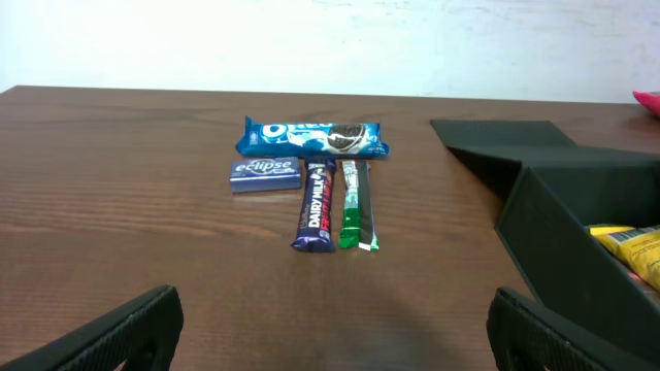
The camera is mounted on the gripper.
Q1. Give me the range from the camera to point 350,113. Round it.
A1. 55 cm

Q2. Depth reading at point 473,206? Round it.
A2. 38 cm

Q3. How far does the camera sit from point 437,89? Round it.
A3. 63 cm

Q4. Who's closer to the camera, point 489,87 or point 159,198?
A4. Point 159,198

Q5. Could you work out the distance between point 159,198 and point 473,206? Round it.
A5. 35 cm

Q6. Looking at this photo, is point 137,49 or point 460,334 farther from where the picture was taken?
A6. Point 137,49

